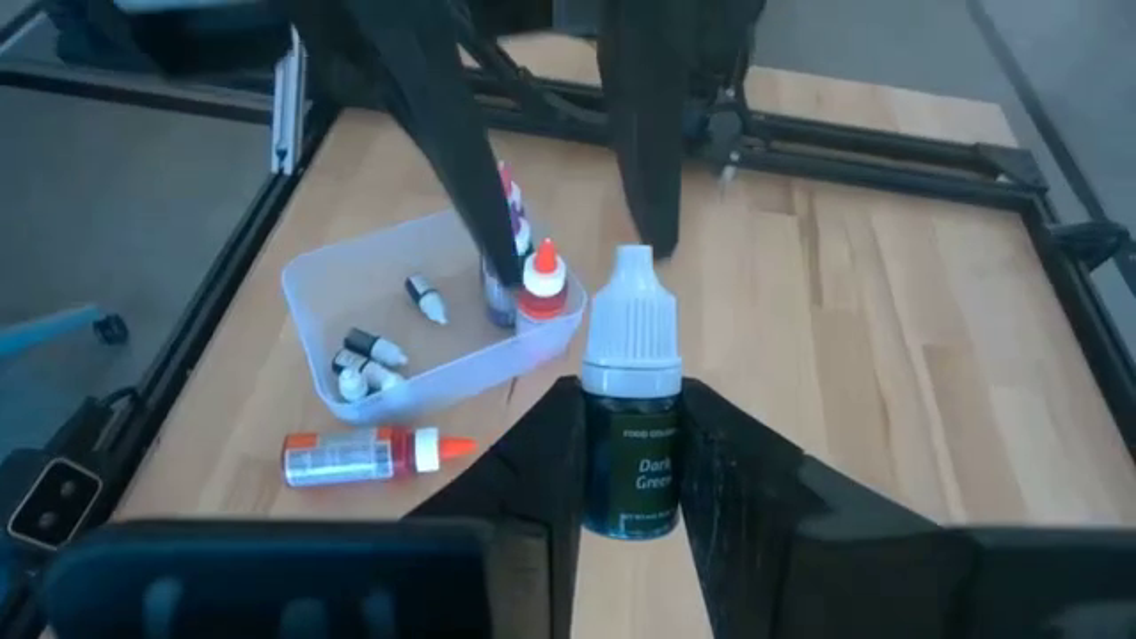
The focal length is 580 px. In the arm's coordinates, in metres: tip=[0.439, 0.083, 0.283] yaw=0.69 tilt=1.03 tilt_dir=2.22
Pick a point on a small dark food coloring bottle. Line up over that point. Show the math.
Small dark food coloring bottle: pixel (632, 451)
Spot straight below the gripper: (621, 418)
Offset right in the image ≈ 0.000 m
Offset up in the image ≈ -0.011 m
Image right, in the arm's axes = (cos(yaw), sin(yaw)) = (cos(0.69), sin(0.69)) = (0.771, 0.637)
Image up, in the arm's axes = (-sin(yaw), cos(yaw)) = (-0.637, 0.771)
Move = offset right × image right + offset up × image up = 0.000 × (0.771, 0.637) + (-0.011) × (-0.637, 0.771) = (0.007, -0.008) m
Goal = tip + move = (0.439, 0.083) + (0.007, -0.008) = (0.446, 0.075) m
Distance to move = √(0.007² + (-0.008)²) = 0.011 m
Already lined up (within 0.02 m)? 0.011 < 0.02, so yes
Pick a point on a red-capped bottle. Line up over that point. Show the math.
Red-capped bottle: pixel (355, 457)
Spot straight below the gripper: (621, 418)
Offset right in the image ≈ -0.123 m
Offset up in the image ≈ 0.103 m (measured parallel to the ground, though from here the point appears below the landing spot)
Image right, in the arm's axes = (cos(yaw), sin(yaw)) = (cos(0.69), sin(0.69)) = (0.771, 0.637)
Image up, in the arm's axes = (-sin(yaw), cos(yaw)) = (-0.637, 0.771)
Move = offset right × image right + offset up × image up = -0.123 × (0.771, 0.637) + 0.103 × (-0.637, 0.771) = (-0.160, 0.001) m
Goal = tip + move = (0.439, 0.083) + (-0.160, 0.001) = (0.279, 0.084) m
Distance to move = √((-0.160)² + 0.001²) = 0.160 m
Already lined up (within 0.02 m)? 0.160 ≥ 0.02, so no
